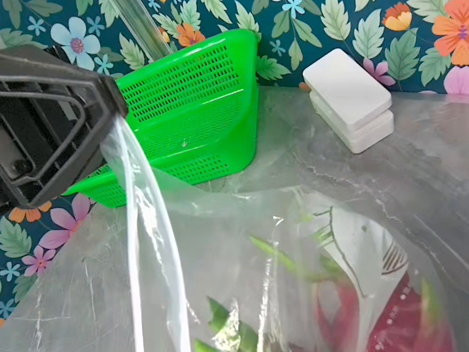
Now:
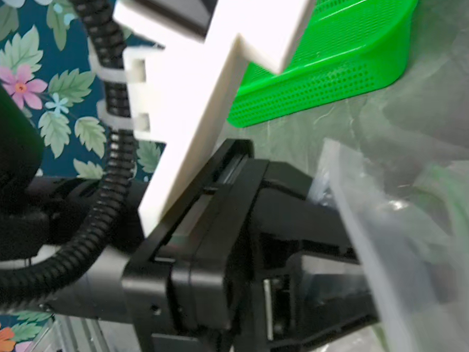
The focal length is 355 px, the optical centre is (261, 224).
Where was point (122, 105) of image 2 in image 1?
moved
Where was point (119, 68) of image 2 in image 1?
moved
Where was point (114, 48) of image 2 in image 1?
moved
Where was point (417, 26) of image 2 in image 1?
[262, 121]
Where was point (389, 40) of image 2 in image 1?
[235, 137]
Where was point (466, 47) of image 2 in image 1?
[297, 141]
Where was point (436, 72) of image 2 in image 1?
[276, 160]
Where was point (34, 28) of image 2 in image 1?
out of view
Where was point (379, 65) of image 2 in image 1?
[230, 155]
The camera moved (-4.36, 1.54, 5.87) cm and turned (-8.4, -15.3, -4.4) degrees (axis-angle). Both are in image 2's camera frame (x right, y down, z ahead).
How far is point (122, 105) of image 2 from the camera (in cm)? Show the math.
In image 1: it moved, so can't triangulate
Estimated depth: about 11.7 cm
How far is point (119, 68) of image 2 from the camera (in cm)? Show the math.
In image 1: it moved, so can't triangulate
Estimated depth: about 11.1 cm
